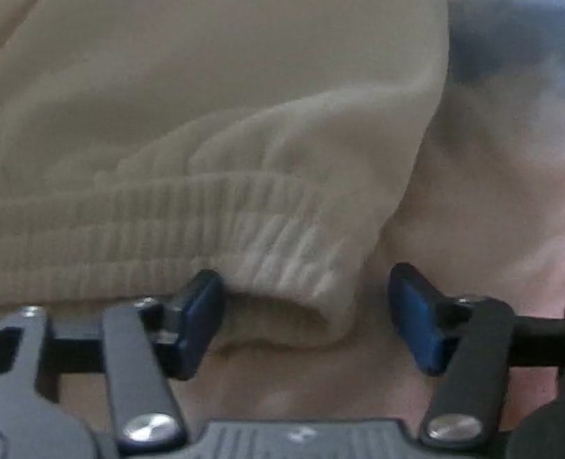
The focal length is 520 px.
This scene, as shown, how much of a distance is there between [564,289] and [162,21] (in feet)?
0.528

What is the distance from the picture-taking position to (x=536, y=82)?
204 millimetres

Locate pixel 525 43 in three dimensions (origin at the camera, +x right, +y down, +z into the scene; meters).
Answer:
(0.122, -0.090, 0.224)

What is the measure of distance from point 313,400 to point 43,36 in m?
0.155

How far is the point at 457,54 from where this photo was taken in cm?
23.8

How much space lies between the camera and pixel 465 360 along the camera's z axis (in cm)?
7.6

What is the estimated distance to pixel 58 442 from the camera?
2.20 inches

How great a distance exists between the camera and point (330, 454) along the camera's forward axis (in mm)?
57

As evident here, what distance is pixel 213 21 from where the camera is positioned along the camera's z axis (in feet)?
0.546

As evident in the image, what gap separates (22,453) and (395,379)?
106 millimetres

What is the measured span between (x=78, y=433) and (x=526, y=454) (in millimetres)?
54

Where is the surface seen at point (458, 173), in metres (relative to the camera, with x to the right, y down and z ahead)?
(0.067, -0.021, 0.188)

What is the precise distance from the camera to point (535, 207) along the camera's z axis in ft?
0.540

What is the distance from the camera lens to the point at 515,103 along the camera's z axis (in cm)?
20.1

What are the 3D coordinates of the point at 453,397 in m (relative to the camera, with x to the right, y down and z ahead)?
(0.024, 0.024, 0.067)

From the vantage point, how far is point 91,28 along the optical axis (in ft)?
0.551

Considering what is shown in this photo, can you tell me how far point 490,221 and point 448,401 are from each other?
117 mm
